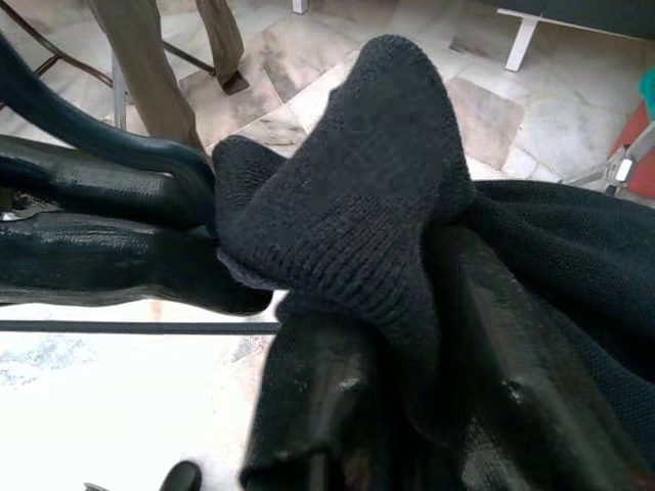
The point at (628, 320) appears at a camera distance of 8.8 cm.
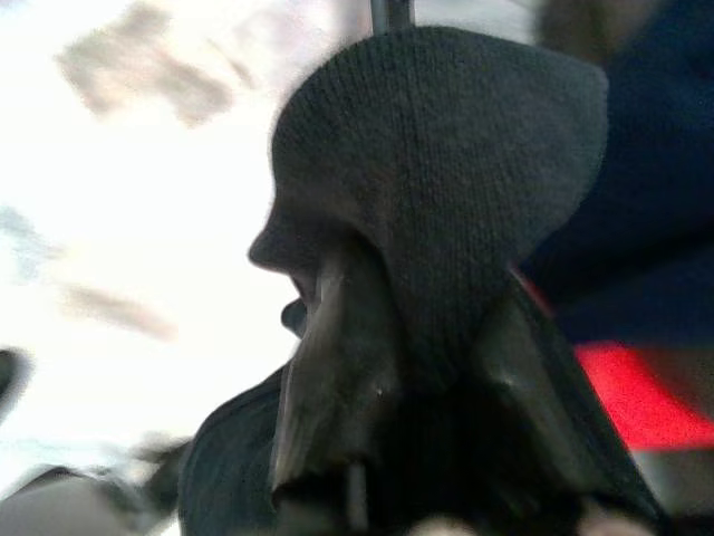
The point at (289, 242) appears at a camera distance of 9.7 cm.
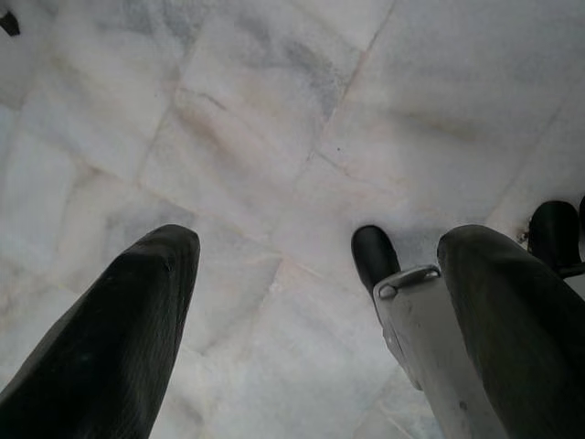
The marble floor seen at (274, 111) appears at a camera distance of 62.6 cm.
